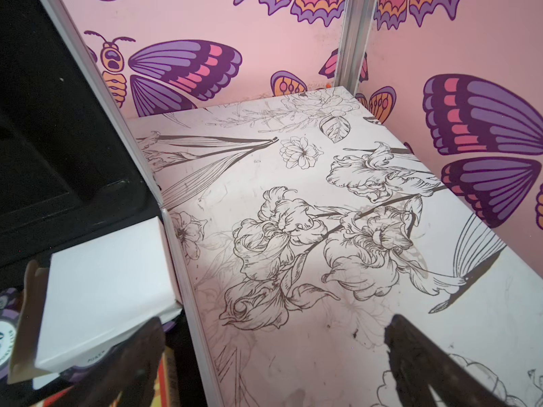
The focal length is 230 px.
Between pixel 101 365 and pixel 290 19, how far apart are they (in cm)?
45.7

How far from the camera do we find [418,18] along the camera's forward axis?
0.953 feet

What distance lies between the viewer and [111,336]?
135 mm

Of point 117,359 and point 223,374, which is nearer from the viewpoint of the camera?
point 117,359

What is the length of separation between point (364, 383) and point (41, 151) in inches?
10.17

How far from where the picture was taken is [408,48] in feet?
1.03

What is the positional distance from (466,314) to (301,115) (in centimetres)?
30.4

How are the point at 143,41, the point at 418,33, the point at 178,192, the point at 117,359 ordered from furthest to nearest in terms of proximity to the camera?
the point at 143,41 → the point at 418,33 → the point at 178,192 → the point at 117,359

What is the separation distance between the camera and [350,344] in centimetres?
16.4

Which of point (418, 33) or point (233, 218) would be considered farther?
point (418, 33)

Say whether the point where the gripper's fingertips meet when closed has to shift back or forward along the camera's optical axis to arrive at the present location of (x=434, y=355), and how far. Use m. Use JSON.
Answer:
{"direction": "back", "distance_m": 0.025}

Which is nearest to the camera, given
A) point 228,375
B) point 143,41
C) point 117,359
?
point 117,359

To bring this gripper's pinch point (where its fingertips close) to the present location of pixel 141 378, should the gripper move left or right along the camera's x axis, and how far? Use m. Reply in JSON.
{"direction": "left", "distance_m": 0.049}

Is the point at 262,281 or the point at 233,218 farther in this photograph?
the point at 233,218

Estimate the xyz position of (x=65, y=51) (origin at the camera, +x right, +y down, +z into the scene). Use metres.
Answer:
(-0.120, -0.083, 0.133)

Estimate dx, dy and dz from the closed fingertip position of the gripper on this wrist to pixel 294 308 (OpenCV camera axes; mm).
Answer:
(16, 28, 84)

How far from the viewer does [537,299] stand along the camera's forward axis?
179 mm

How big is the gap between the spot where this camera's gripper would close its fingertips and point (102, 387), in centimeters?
5.8

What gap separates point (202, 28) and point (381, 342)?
43.6cm

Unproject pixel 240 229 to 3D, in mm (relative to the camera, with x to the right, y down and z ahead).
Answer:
(-31, 24, 229)

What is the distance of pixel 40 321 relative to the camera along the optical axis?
0.14m

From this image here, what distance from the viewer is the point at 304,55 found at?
41.6cm

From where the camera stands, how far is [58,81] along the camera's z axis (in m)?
0.14

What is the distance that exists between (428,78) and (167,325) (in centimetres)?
38.2

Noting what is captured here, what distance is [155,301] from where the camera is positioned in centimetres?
14.3

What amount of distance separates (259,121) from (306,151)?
10.0cm

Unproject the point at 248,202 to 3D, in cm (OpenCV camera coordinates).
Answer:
(-2.5, -0.2, 25.2)
